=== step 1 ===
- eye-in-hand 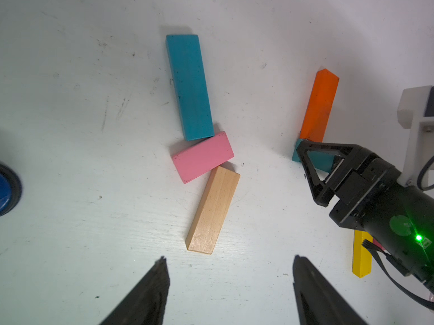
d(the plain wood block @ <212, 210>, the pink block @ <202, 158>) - 5 centimetres.
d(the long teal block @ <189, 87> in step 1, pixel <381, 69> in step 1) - 31 centimetres.
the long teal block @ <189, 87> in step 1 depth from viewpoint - 18 centimetres.
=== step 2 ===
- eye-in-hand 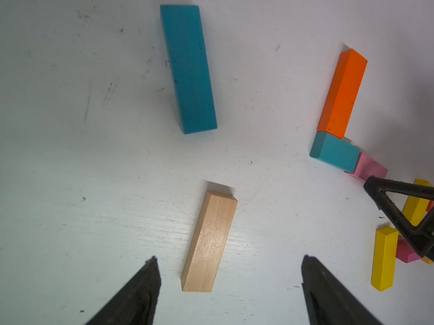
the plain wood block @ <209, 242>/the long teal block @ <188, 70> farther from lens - The plain wood block.
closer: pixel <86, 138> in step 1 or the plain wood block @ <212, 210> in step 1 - Pixel <86, 138> in step 1.
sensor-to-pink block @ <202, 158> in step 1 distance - 19 centimetres.
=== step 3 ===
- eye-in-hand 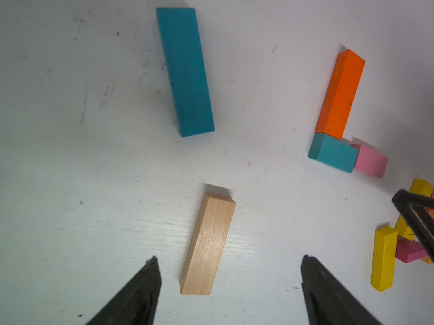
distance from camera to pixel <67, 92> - 14 centimetres.
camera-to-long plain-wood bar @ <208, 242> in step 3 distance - 18 centimetres.
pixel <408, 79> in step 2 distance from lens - 23 centimetres.
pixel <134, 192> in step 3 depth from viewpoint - 17 centimetres.
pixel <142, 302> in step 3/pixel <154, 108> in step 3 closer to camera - Pixel <142, 302> in step 3.
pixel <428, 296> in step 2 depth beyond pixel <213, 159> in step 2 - 16 centimetres.
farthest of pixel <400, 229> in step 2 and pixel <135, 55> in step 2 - Pixel <400, 229> in step 2.
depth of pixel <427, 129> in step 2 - 26 centimetres.
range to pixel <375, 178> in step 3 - 25 centimetres.
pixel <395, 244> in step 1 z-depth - 14 centimetres.
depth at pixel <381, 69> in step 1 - 28 centimetres.
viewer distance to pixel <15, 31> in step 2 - 13 centimetres.
